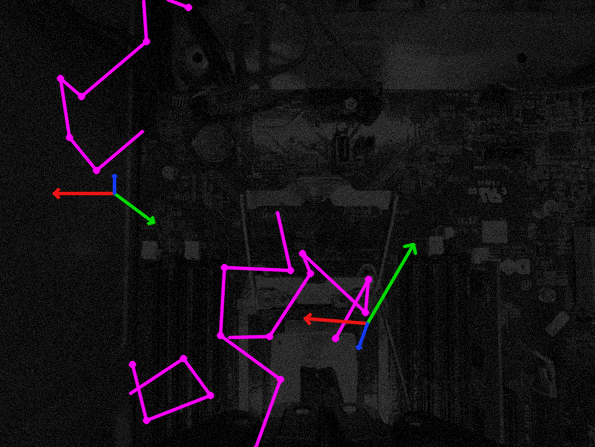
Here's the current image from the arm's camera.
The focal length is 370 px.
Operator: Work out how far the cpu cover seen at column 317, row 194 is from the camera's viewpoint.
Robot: about 140mm
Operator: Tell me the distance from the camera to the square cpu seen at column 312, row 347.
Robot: about 179mm
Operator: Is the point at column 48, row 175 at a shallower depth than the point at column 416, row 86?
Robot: yes
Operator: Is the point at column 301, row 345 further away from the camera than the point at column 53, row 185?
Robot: yes
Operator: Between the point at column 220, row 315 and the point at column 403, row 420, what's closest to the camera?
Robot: the point at column 403, row 420
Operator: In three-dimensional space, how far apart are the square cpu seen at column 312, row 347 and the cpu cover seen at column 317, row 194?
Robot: about 81mm
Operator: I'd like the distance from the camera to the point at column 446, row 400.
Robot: about 183mm
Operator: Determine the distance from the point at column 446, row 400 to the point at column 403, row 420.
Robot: about 99mm
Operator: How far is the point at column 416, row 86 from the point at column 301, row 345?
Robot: about 155mm
